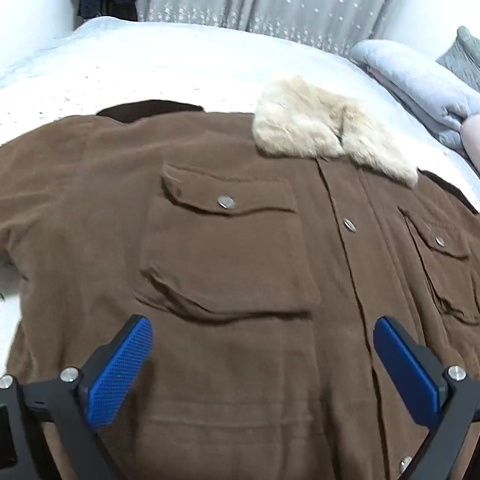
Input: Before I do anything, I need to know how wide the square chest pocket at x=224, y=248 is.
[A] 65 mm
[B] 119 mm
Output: B
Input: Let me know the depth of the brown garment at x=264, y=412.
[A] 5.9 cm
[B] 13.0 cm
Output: B
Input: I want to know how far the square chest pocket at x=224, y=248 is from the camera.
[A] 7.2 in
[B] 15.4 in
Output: A
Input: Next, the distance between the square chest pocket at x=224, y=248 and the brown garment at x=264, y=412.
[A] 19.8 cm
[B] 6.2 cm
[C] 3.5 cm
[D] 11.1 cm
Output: D
